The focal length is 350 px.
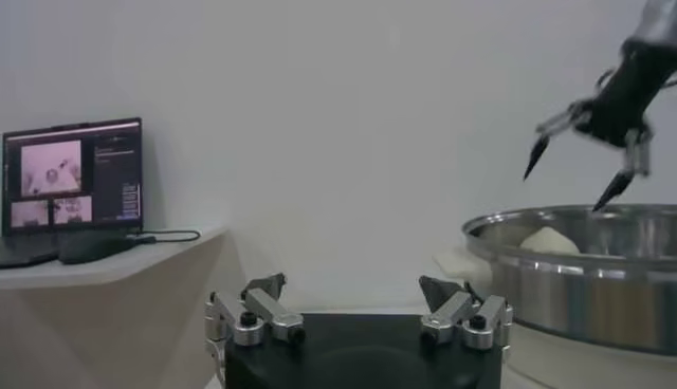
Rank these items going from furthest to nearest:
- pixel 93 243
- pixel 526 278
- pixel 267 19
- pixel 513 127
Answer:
pixel 267 19, pixel 513 127, pixel 93 243, pixel 526 278

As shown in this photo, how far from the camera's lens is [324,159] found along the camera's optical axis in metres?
0.756

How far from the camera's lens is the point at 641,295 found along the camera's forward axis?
0.259 m

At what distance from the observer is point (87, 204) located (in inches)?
31.09

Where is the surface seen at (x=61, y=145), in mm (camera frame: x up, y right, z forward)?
(120, -659, 815)

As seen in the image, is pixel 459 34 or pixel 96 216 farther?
pixel 96 216

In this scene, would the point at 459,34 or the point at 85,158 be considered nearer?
the point at 459,34

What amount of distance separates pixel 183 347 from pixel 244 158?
483 millimetres

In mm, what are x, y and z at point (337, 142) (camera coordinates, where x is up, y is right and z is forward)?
(115, -5, 749)

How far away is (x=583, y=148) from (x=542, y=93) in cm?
13.2

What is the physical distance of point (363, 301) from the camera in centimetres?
75.7

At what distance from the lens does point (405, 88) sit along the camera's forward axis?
2.367ft

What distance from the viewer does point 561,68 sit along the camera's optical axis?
66.8cm

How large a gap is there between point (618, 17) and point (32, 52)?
1.316 m

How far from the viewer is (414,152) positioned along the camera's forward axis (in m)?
0.724

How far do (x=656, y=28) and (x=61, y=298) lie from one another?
1236mm

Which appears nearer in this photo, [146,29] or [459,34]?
[459,34]

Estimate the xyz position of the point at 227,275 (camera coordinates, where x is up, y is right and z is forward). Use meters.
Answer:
(-0.184, -0.260, 0.805)

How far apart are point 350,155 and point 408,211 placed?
0.171 meters

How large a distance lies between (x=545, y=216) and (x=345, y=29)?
0.535m

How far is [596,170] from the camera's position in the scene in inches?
25.77

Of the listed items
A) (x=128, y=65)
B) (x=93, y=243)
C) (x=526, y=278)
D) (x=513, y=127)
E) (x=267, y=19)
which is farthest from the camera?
(x=128, y=65)

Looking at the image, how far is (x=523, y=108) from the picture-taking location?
26.95 inches
